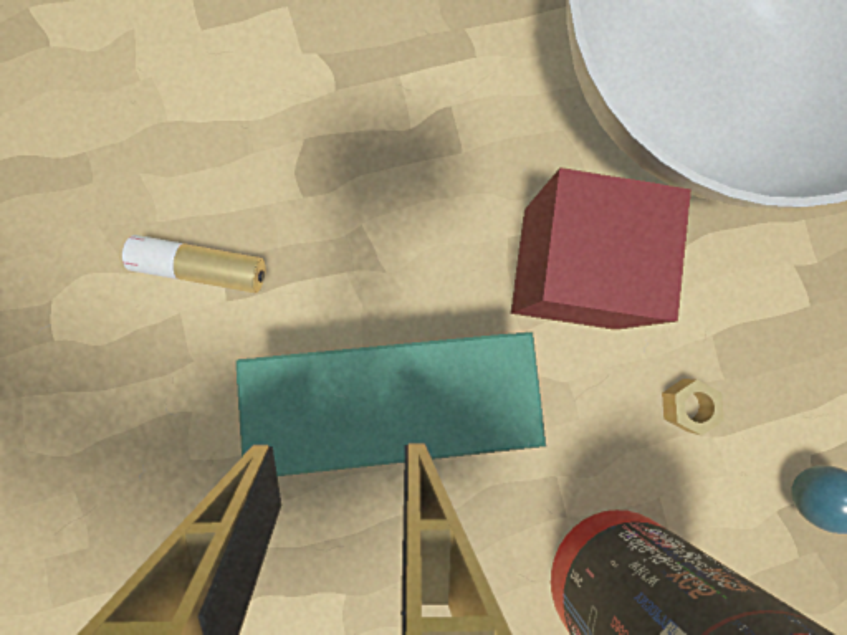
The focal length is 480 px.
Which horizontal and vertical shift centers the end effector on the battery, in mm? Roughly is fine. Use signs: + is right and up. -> -66, +22
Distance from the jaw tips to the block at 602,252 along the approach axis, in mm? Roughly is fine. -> 67
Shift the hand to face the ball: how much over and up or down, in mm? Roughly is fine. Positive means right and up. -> +171, -59
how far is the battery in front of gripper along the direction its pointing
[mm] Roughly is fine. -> 91
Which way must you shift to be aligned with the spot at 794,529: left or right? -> right
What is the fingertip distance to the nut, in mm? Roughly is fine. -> 161
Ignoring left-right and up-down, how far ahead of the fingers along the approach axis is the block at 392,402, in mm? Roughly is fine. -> 45
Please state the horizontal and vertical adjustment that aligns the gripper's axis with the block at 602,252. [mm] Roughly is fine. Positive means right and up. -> +80, +33
